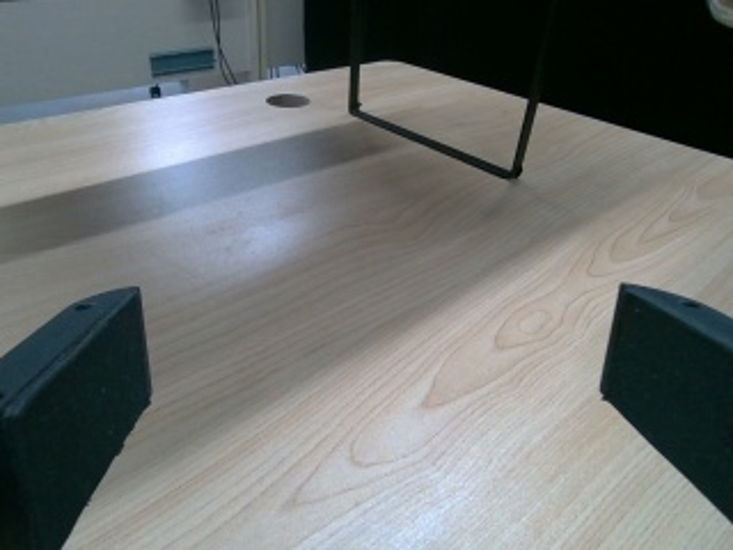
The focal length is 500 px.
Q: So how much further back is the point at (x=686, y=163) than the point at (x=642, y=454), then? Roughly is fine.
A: Just about 11in.
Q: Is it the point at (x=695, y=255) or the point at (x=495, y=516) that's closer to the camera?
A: Pretty sure it's the point at (x=495, y=516).
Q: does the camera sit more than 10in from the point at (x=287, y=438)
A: No
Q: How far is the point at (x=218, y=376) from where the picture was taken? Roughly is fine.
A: That's 8in.
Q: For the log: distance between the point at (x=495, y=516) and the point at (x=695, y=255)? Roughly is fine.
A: It comes to 10in.
